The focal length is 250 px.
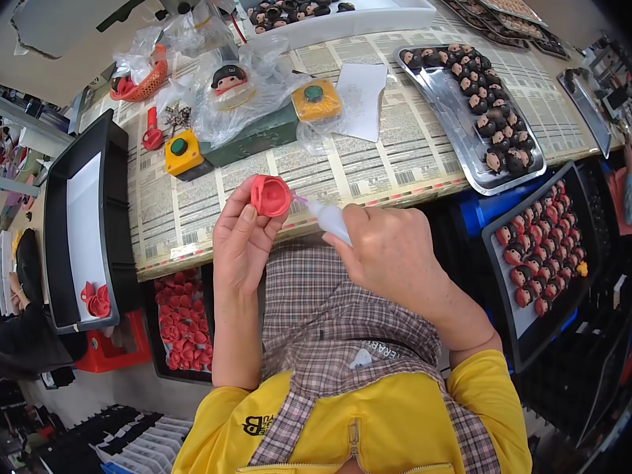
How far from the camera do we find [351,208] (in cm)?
22.4

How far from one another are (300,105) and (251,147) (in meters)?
0.10

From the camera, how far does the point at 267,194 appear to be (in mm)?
284

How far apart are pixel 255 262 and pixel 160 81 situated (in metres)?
0.52

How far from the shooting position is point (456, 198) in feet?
1.66

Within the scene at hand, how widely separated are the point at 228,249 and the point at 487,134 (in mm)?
492

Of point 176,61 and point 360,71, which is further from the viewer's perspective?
point 176,61

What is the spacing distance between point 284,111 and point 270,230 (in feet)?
0.60

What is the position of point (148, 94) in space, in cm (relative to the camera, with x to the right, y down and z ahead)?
(-40.4, -35.1, 41.4)

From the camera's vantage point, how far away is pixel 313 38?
0.43m

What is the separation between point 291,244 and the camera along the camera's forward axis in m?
0.53

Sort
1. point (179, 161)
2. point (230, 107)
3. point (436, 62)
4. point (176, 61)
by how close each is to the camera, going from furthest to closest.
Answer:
point (176, 61) > point (436, 62) > point (179, 161) > point (230, 107)

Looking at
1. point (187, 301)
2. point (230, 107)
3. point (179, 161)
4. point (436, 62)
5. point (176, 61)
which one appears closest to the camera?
point (230, 107)

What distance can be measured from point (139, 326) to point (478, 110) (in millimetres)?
1626

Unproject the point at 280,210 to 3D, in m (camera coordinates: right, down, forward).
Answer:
(-0.042, -0.031, 0.284)

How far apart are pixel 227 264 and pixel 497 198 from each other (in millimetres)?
588

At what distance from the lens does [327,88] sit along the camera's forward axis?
330 millimetres

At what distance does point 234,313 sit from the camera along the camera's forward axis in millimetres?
297

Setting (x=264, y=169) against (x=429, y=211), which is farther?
(x=429, y=211)

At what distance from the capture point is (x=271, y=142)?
14.48 inches

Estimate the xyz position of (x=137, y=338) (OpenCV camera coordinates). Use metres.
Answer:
(-0.998, 0.580, 1.019)

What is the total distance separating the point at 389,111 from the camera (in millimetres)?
388

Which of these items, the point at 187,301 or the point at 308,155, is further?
the point at 187,301
